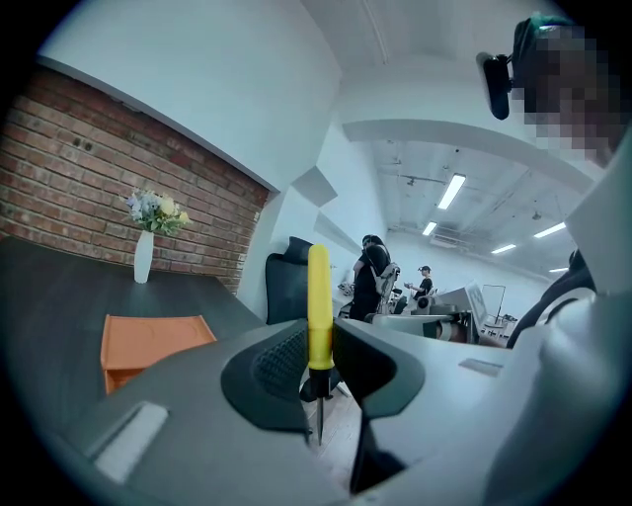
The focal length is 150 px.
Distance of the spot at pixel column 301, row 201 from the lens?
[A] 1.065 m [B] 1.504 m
A
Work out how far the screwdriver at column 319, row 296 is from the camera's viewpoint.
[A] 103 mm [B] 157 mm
A
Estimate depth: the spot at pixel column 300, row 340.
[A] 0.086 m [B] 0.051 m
A
